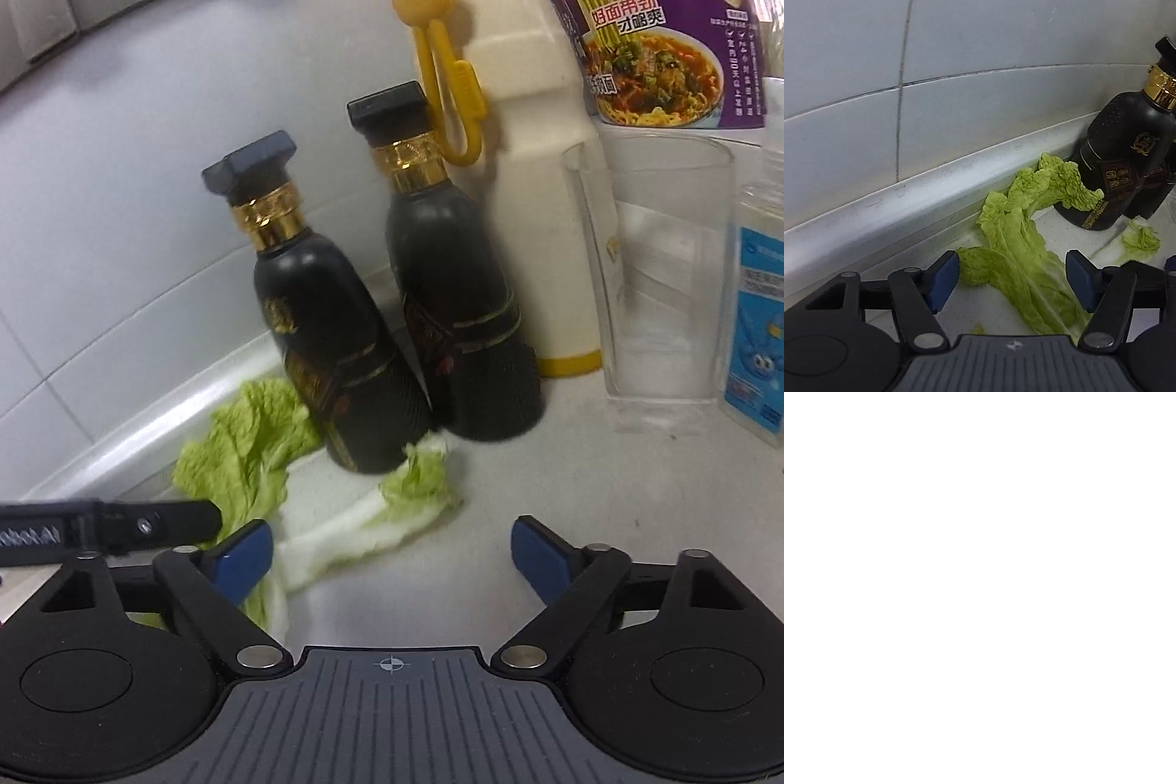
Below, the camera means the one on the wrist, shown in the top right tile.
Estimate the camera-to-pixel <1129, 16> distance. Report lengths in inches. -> Approx. 5.4 inches
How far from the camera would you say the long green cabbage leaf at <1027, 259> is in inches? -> Approx. 6.6 inches
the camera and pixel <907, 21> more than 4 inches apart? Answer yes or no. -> No
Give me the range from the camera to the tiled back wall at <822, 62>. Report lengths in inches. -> Approx. 2.6 inches
